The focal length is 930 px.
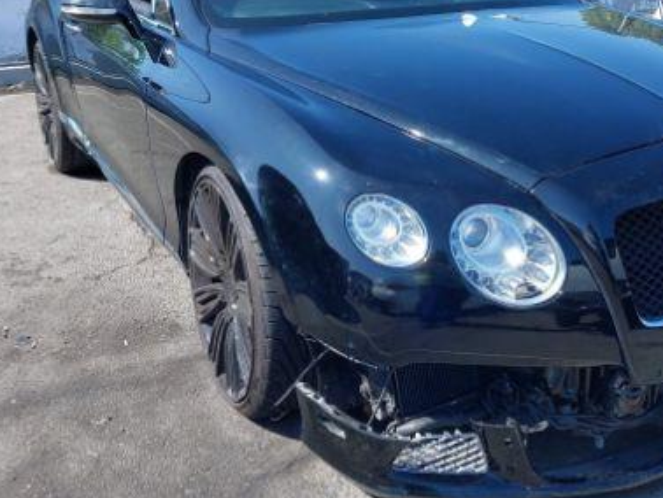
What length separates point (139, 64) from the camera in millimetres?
3544

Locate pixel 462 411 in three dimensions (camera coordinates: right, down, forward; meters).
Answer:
(0.34, 0.42, 2.41)

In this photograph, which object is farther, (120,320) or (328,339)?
(120,320)

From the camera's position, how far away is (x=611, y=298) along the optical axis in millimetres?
2251

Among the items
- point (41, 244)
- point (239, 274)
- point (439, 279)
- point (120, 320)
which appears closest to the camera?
point (439, 279)

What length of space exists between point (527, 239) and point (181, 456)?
52.5 inches

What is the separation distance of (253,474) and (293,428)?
0.24 meters

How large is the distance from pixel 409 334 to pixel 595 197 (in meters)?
0.58

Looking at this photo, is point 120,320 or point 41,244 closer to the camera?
point 120,320

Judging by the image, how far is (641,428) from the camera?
8.34 ft

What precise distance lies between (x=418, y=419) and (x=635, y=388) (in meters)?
0.57

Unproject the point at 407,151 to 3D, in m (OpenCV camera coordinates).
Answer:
(0.20, -0.26, 2.43)

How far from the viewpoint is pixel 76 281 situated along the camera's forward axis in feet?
14.0

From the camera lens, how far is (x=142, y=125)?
354 cm

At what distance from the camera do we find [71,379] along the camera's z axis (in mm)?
3435

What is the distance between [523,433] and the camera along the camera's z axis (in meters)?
2.34

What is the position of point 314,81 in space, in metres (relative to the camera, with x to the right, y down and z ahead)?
(-0.05, -0.51, 2.80)

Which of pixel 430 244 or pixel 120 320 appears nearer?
pixel 430 244

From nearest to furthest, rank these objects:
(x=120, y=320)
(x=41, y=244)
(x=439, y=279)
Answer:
(x=439, y=279) → (x=120, y=320) → (x=41, y=244)

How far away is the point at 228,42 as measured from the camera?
3.16 meters

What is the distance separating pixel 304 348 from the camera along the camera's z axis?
2.67 metres

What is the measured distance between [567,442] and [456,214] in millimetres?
755

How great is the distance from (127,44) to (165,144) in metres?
0.63
